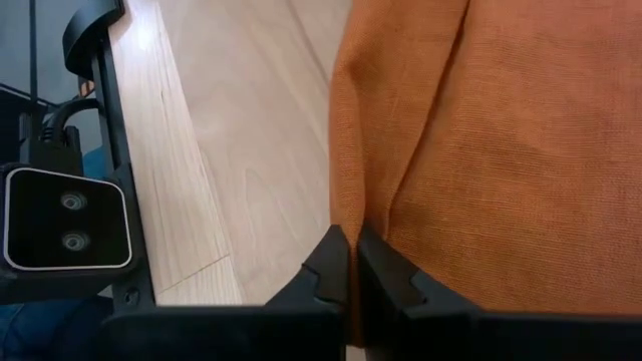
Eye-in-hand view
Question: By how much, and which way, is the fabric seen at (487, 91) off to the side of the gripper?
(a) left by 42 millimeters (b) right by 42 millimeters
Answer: b

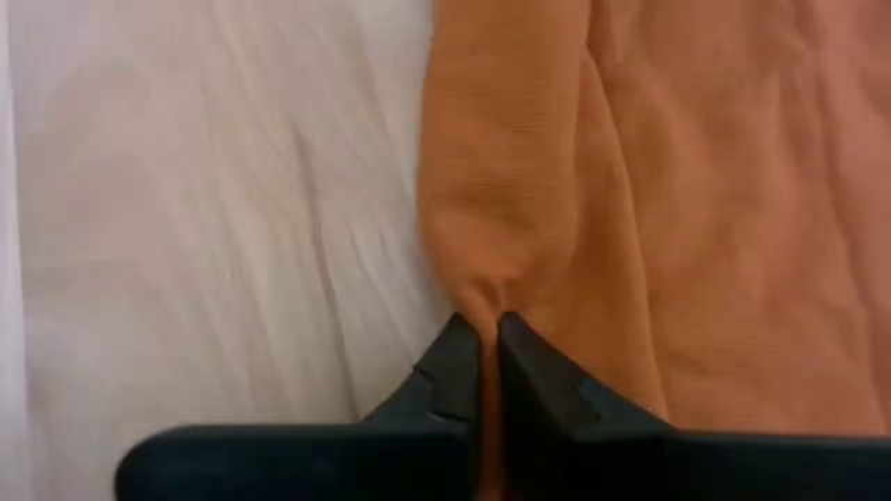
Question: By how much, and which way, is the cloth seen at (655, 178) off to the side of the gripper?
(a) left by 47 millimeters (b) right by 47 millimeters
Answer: b

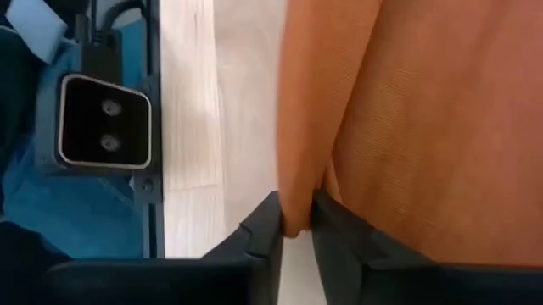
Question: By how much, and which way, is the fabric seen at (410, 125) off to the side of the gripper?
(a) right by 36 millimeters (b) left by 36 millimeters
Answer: a

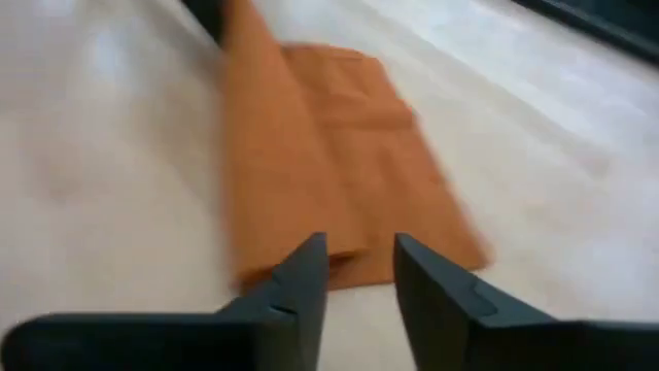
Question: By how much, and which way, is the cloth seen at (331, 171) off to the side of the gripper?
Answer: Left by 10 millimeters.

